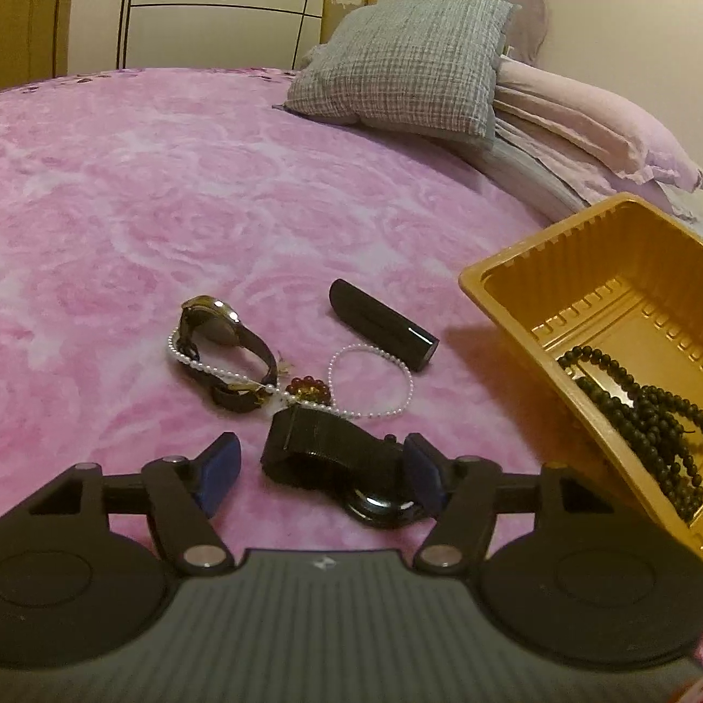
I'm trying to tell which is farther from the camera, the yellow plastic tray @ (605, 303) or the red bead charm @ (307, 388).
The yellow plastic tray
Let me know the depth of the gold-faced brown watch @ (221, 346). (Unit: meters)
Around 0.21 meters
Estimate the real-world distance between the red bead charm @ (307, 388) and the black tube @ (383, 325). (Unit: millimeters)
Around 69 millimeters
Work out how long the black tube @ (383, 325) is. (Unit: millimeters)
Around 76 millimeters
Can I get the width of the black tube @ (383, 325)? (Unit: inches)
Around 1 inch
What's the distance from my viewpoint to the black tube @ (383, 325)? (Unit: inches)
Around 9 inches
